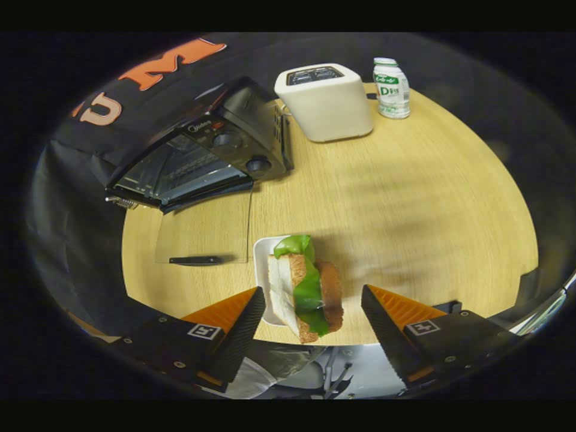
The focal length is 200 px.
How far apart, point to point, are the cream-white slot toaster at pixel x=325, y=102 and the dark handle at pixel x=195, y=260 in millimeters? around 389mm
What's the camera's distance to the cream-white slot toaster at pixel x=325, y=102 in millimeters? around 231mm
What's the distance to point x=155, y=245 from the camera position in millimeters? around 459mm
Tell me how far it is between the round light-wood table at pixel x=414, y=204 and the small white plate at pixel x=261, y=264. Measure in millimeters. around 237mm
